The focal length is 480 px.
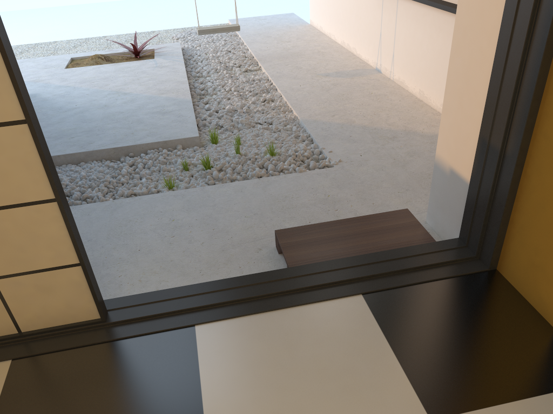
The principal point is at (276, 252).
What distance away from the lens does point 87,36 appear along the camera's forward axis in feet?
35.4

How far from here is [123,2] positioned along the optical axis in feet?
48.9

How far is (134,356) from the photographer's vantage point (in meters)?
1.70

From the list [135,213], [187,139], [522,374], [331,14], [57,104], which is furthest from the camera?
[331,14]

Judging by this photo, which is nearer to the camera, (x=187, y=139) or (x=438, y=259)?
(x=438, y=259)

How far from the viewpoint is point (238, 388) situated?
5.11 ft

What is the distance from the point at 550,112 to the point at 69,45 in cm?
724

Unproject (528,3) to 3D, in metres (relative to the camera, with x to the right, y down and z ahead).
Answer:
(0.78, -0.78, 1.49)

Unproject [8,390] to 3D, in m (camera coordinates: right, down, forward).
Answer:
(-0.90, 0.47, 1.61)

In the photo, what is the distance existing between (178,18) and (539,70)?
1233cm

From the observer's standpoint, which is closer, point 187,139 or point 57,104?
point 187,139

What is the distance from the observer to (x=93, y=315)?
1.82 m

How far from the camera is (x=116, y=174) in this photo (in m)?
3.25

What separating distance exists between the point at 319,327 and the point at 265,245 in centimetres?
78

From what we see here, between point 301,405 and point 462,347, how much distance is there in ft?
1.97

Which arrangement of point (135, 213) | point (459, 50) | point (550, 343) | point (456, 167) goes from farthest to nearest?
point (135, 213), point (456, 167), point (459, 50), point (550, 343)

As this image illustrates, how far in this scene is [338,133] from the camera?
3576 mm

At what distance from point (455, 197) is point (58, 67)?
510 centimetres

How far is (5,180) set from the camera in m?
1.46

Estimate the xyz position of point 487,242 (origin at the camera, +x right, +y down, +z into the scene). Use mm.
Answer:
(859, -40, 1943)

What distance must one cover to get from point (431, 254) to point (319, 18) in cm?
547

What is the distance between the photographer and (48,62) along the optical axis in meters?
5.74
